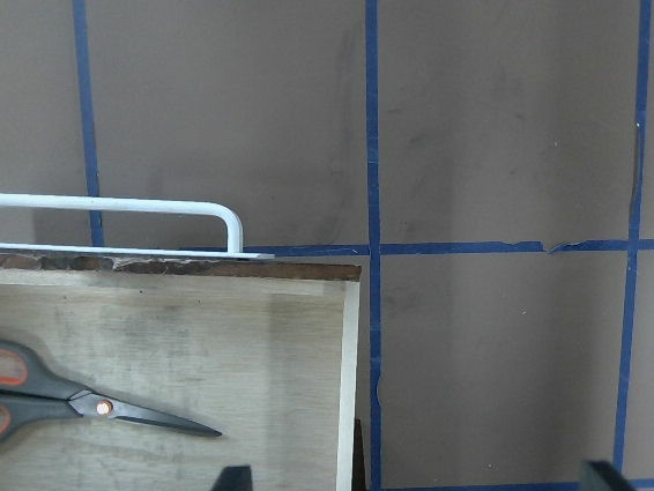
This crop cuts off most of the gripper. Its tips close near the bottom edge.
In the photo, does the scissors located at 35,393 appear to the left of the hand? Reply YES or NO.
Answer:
YES
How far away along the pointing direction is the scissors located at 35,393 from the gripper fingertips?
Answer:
~19.3 centimetres
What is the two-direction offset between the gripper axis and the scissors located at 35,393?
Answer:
left by 24.0 centimetres, then down by 4.0 centimetres
